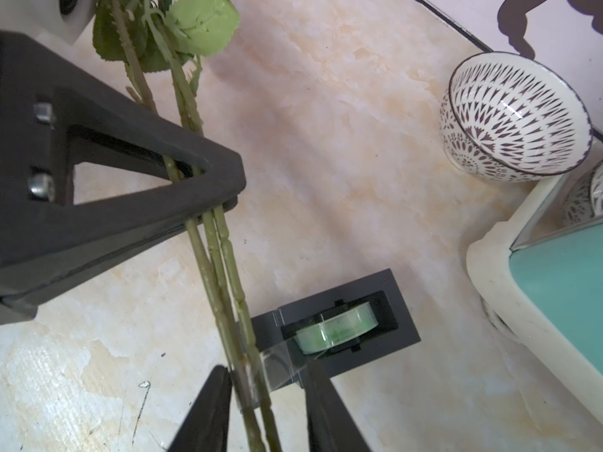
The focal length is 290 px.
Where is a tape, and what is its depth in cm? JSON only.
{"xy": [336, 328], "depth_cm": 16.0}
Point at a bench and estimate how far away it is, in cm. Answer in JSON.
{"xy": [332, 126], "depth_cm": 28.8}
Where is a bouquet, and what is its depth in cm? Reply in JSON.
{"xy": [222, 290], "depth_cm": 10.0}
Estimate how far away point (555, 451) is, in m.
0.206
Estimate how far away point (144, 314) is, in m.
0.220
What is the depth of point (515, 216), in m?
0.230
